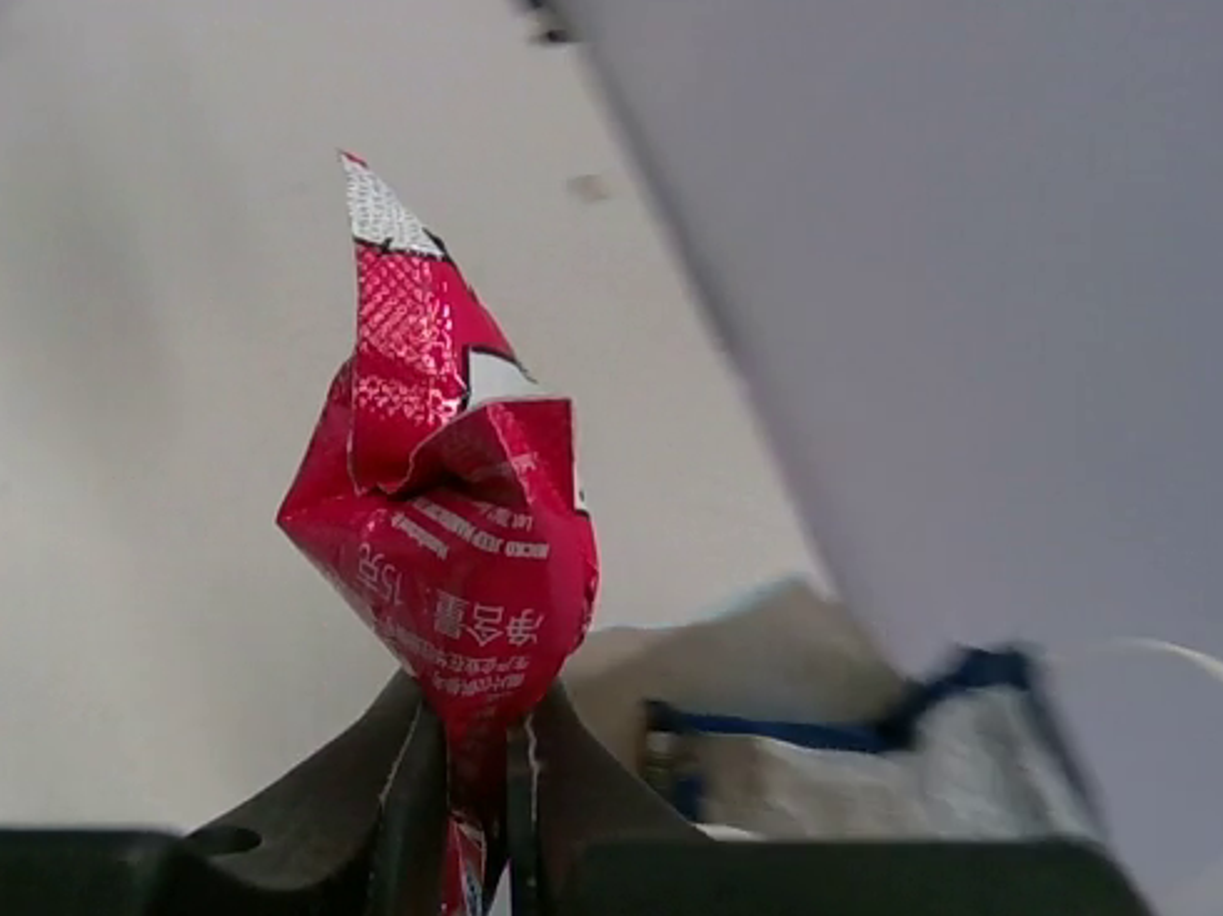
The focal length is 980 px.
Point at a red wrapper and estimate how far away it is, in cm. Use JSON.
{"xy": [435, 497], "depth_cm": 10.8}
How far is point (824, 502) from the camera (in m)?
0.692
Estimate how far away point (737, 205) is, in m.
0.711
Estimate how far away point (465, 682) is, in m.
0.113
